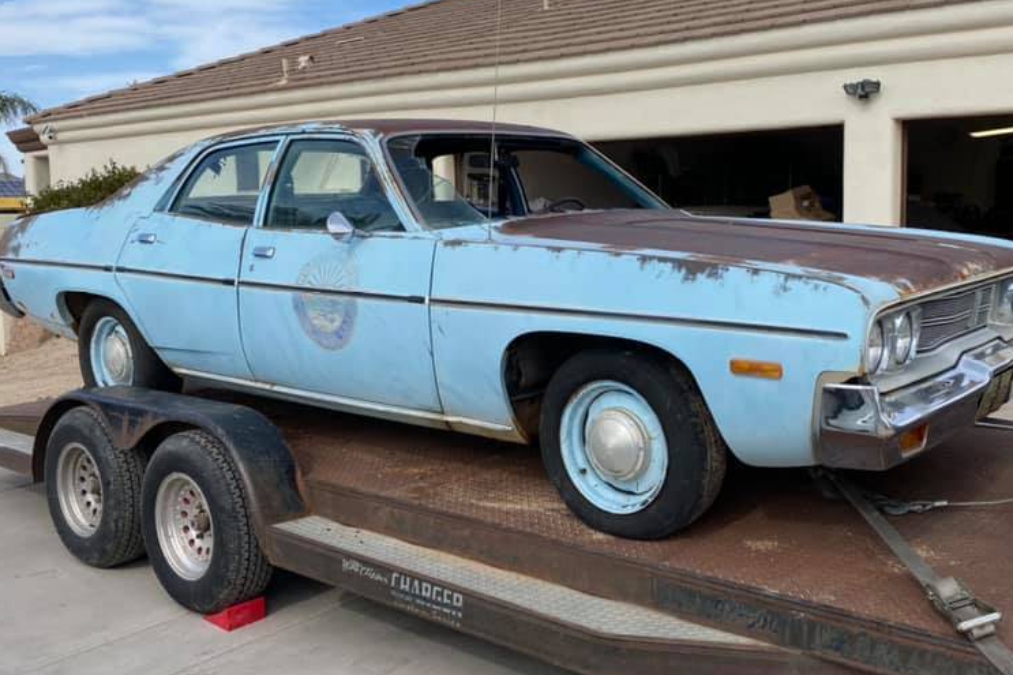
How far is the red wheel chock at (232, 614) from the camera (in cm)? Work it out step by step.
Edge pixels: (207, 622), (266, 602)
True span ~ 24.7 cm
Span in the image = sqrt((266 - 207)**2 + (622 - 602)**2) = 62 px
Focal length ~ 1020 px
Distance from the camera = focal length * true span / span in the image = 1020 * 24.7 / 62 = 406.4 cm
